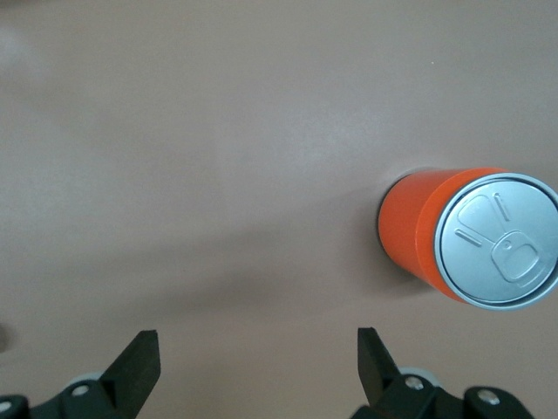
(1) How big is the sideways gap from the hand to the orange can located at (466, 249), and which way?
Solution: It's 9.2 in to the right.
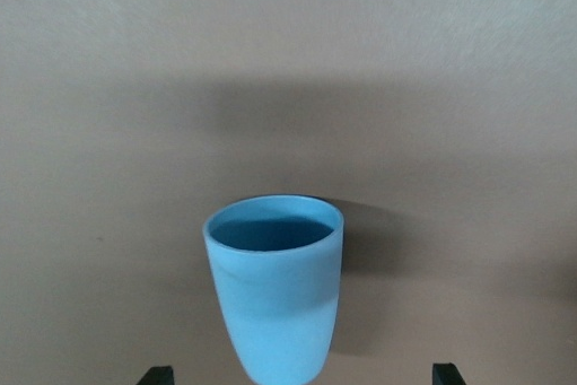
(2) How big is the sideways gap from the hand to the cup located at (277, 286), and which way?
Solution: It's 0.7 in to the left.
